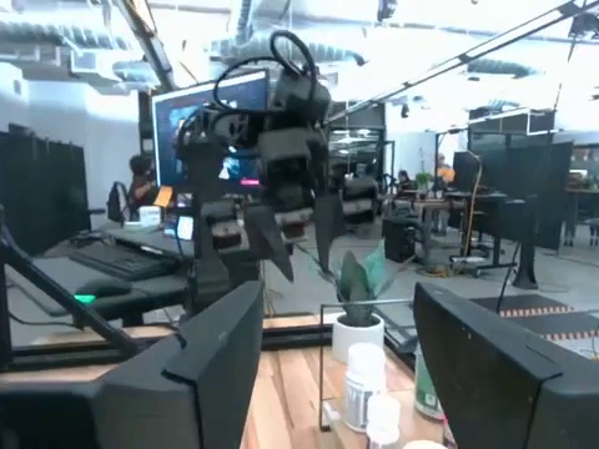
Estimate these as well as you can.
distance from camera to the spot at (320, 183)	17in
depth reading for the spot at (356, 369)	19in
depth to the spot at (167, 168)	59in
depth order the spot at (443, 87) vs the spot at (240, 145) - farther	the spot at (443, 87)
the spot at (34, 230) z distance from camera	164in
